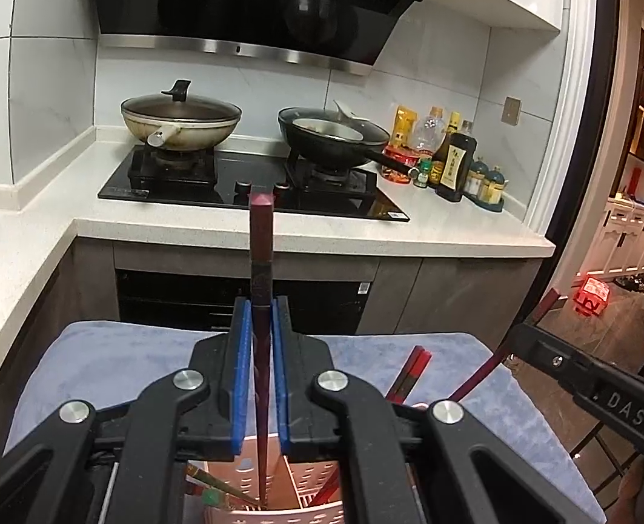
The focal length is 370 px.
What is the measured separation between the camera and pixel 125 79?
965mm

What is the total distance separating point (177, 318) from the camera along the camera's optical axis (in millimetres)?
803

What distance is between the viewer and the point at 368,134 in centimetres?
96.6

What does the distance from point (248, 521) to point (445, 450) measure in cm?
21.6

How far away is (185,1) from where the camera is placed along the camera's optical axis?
791mm

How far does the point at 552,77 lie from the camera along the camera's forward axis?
3.123 feet

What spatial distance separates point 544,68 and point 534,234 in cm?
55.8

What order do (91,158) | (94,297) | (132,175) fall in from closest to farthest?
(94,297), (132,175), (91,158)

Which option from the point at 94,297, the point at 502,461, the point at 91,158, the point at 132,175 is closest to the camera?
the point at 502,461

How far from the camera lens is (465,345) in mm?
624

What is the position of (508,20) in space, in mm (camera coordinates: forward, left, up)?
(1006, -715, 808)

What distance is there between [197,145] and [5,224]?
48.4 cm

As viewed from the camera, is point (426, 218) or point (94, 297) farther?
point (426, 218)

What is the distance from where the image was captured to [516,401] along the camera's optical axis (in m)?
0.50

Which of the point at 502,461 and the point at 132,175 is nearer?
the point at 502,461

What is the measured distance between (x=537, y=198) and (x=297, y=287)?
33.64 inches

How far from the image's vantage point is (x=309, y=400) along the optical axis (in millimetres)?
80

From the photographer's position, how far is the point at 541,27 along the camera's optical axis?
0.93 metres

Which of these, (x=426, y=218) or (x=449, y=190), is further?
(x=449, y=190)

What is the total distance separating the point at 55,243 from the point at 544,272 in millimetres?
1367

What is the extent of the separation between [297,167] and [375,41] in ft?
1.57

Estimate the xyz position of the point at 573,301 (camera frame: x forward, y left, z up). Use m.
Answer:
(2.500, -2.041, -0.390)

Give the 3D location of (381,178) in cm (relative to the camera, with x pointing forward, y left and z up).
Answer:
(123.9, -20.9, 27.8)
